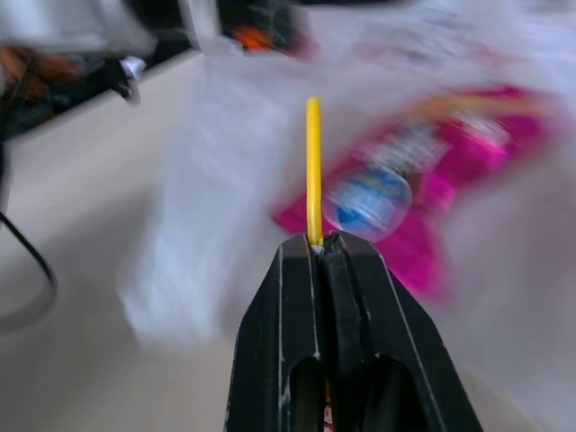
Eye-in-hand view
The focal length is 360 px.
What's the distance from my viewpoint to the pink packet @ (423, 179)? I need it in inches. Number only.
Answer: 7.5
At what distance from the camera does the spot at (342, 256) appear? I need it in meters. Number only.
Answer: 0.074
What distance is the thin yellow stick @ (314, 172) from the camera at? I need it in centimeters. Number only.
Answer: 10.2
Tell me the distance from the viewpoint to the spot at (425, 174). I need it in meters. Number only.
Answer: 0.192
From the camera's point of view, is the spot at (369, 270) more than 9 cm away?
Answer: no
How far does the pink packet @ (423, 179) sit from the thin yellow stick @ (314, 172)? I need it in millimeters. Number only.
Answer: 111
